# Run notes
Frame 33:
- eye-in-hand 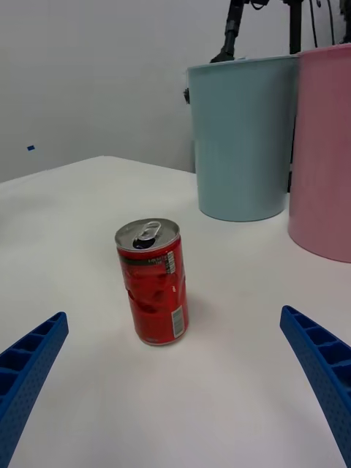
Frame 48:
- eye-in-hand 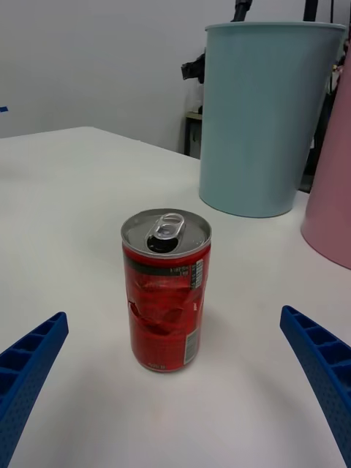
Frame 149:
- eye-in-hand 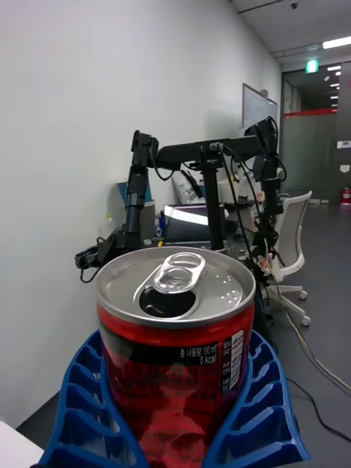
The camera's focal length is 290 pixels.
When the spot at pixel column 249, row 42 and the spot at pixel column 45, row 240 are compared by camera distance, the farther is the spot at pixel column 249, row 42.
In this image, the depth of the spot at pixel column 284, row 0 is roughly 130.9 in.
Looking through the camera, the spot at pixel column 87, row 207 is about 62.8 in away.
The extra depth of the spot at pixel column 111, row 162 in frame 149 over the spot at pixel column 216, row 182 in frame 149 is 42.0 in.
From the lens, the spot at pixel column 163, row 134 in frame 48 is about 71.2 in away.
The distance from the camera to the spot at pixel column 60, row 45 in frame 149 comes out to 53.9 in.
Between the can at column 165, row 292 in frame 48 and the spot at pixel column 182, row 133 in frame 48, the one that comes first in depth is the can at column 165, row 292 in frame 48.
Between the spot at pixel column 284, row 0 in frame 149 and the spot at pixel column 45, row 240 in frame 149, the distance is 153.8 in.
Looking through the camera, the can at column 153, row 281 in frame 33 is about 8.7 in away.
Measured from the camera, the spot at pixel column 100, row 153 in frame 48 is 25.0 in away.
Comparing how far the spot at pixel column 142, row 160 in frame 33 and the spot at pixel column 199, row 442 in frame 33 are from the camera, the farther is the spot at pixel column 142, row 160 in frame 33.
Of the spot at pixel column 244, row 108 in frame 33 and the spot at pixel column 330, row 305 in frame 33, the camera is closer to the spot at pixel column 330, row 305 in frame 33.
